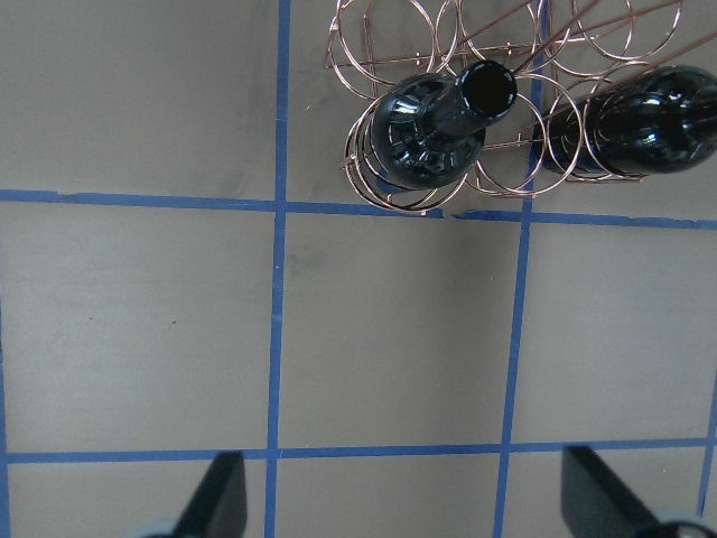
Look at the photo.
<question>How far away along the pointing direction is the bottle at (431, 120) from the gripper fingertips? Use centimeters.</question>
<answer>13.6</answer>
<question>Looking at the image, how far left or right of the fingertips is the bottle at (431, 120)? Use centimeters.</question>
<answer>2.6 right</answer>
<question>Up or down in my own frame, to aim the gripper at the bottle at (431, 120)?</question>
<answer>up</answer>
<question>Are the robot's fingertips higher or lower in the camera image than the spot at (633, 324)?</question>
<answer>lower</answer>
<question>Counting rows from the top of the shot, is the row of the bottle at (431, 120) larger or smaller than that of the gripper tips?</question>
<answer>smaller</answer>
